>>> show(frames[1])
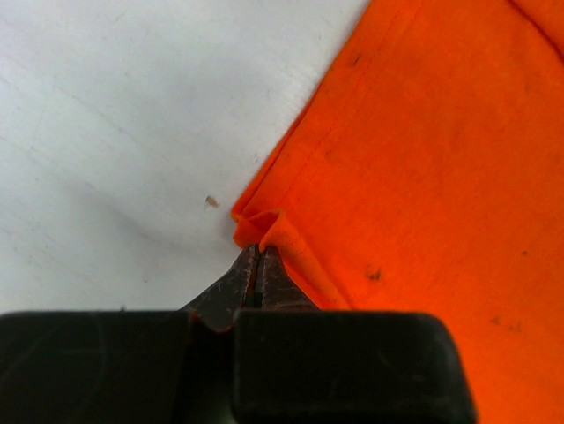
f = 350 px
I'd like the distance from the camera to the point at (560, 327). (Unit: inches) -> 7.5 in
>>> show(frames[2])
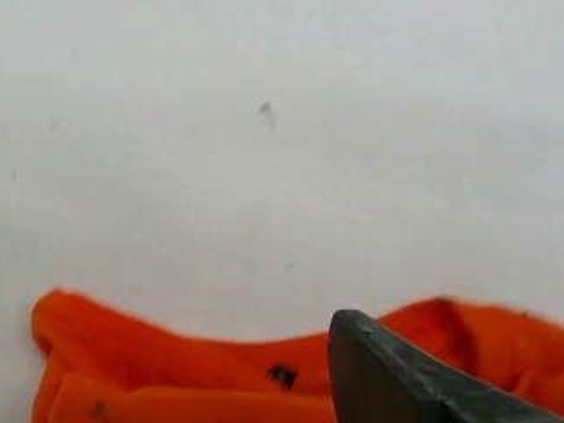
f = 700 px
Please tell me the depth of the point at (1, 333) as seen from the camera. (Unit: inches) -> 9.5 in
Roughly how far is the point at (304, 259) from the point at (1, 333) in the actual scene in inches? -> 4.7 in
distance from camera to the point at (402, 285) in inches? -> 11.1 in
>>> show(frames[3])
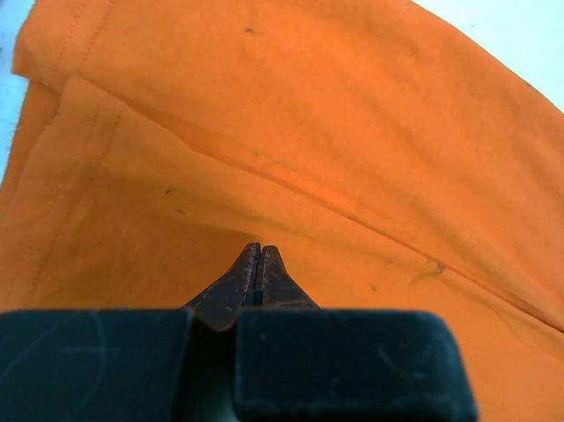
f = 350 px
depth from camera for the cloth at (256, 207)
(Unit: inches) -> 6.2 in
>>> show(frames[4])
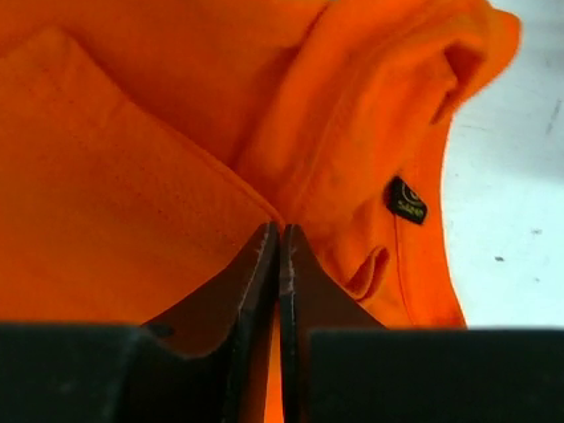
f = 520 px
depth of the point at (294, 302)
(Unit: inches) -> 3.6 in
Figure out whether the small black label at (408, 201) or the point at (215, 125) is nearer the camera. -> the point at (215, 125)
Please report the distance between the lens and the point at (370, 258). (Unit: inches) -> 7.9 in
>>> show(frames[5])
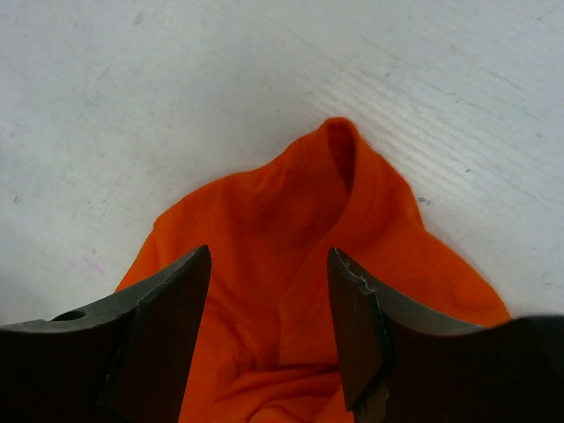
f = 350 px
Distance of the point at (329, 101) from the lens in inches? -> 7.5 in
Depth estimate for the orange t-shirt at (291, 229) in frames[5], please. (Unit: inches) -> 8.0 in
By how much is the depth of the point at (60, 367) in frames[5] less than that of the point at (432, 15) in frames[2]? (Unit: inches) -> 11.0 in
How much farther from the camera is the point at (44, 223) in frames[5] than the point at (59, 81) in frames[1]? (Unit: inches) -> 3.4 in
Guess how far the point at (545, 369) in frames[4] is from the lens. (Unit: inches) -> 1.3 in
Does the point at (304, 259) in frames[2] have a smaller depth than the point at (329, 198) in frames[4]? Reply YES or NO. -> NO
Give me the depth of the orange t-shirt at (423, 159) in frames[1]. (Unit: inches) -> 6.5 in
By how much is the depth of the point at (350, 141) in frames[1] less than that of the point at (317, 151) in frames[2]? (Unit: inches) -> 5.3 in
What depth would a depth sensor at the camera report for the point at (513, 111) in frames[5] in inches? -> 6.9 in
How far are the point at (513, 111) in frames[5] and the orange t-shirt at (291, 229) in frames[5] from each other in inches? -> 5.2 in
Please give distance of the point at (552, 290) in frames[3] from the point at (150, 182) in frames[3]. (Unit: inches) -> 9.3 in
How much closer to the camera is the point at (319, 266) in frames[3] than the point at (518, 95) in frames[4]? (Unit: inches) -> 1.3 in
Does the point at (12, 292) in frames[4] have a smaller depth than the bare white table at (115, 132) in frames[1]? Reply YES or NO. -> NO
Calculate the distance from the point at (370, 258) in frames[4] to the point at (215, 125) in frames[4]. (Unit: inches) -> 3.0 in
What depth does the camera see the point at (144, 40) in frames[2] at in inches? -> 11.8 in
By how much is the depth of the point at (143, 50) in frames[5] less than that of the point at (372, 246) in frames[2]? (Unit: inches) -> 3.3 in
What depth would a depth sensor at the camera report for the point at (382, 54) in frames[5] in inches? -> 7.1 in
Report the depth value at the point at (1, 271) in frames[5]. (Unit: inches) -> 10.0 in
